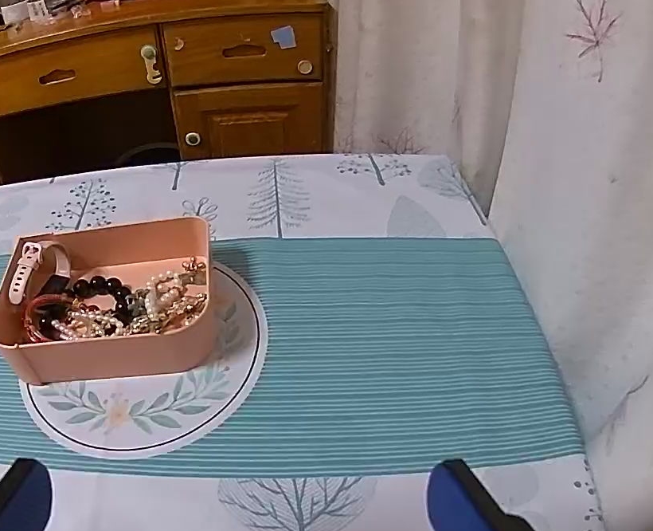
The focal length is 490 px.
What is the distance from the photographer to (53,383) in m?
0.33

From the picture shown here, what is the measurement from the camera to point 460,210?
0.51 meters

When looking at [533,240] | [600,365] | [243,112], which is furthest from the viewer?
[243,112]

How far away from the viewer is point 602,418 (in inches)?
12.30

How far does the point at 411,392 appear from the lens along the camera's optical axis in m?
0.34

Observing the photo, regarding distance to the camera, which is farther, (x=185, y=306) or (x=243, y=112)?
(x=243, y=112)

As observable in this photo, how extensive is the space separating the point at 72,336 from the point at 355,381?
0.22 meters

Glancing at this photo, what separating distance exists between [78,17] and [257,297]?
0.95m

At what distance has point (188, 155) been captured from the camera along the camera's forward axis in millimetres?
1107

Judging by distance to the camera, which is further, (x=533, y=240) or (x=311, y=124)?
(x=311, y=124)

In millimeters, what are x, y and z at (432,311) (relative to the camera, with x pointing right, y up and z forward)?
(89, -36, 401)

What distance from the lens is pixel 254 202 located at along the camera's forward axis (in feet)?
1.63

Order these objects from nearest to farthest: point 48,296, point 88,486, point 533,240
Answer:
point 88,486 → point 48,296 → point 533,240

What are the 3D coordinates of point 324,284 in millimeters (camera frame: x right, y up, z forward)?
(-2, -16, 417)

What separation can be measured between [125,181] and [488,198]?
42.7 centimetres

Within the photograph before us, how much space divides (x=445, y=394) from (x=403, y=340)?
0.06 m

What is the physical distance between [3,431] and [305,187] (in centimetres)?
37.6

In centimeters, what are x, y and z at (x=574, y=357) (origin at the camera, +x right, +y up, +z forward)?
(20.2, -6.6, 35.2)

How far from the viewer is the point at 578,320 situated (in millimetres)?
346

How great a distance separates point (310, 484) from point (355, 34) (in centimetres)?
77.4

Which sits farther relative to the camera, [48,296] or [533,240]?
[533,240]

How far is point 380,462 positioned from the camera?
30.1cm

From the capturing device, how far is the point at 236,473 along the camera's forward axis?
0.946 ft
